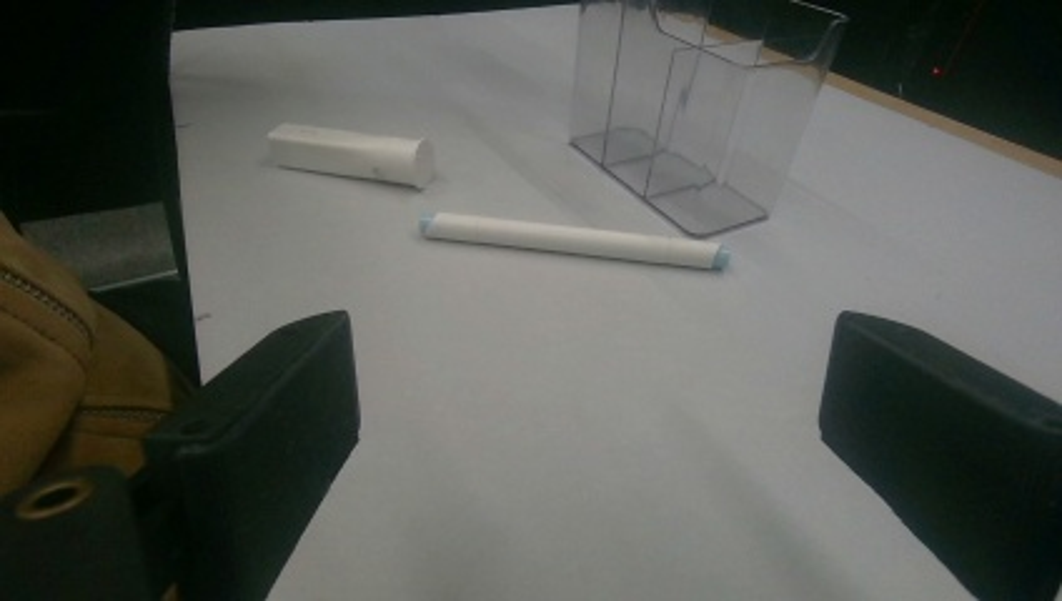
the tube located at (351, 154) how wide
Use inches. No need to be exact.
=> 1 inch, roughly.
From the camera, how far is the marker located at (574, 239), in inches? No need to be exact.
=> Somewhere near 10 inches.
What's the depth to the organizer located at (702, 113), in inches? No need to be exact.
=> That's 10 inches.
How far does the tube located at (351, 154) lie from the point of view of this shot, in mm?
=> 288 millimeters, roughly.
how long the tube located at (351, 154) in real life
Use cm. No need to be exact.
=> Probably 9 centimeters.
